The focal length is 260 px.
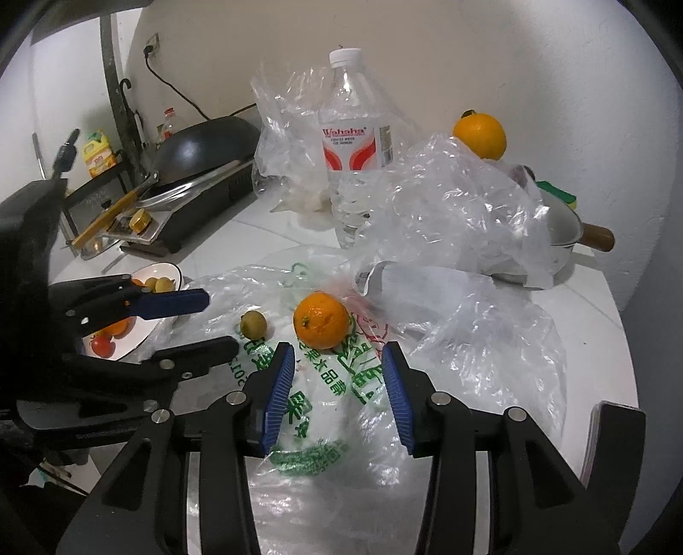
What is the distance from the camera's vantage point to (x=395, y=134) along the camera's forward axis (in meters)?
0.244

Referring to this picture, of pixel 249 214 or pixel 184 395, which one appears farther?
pixel 249 214

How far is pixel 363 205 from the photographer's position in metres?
0.246

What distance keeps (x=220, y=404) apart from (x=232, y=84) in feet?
2.582

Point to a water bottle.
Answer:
[357, 141]

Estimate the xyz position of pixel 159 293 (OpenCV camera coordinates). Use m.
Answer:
(-0.125, 0.010, 0.152)

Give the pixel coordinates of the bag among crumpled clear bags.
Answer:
(461, 201)

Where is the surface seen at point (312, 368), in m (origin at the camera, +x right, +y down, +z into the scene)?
(-0.020, 0.071, 0.200)

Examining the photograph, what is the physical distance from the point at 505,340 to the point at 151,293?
23.9 cm

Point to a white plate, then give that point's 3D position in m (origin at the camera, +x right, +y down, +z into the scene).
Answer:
(167,271), at (-0.230, -0.010, 0.299)

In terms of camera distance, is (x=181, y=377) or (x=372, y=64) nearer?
(x=181, y=377)

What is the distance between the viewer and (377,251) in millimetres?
190

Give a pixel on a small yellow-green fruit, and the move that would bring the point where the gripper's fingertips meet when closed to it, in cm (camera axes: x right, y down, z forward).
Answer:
[253,325], offset (-7.5, 0.4, 9.0)

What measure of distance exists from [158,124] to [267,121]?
89.4 centimetres

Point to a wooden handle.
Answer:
(593, 237)

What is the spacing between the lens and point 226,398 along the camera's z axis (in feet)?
0.242

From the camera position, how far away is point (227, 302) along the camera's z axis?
242 millimetres

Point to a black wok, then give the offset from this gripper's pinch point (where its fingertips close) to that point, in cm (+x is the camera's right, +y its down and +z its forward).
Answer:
[201, 150], offset (-27.3, -29.3, 29.5)

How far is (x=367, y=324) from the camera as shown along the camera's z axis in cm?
19.7

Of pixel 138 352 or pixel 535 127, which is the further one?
pixel 535 127

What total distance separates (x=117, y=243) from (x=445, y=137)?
0.769 m

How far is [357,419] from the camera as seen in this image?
0.162 meters

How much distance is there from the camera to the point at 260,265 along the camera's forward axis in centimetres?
25.1
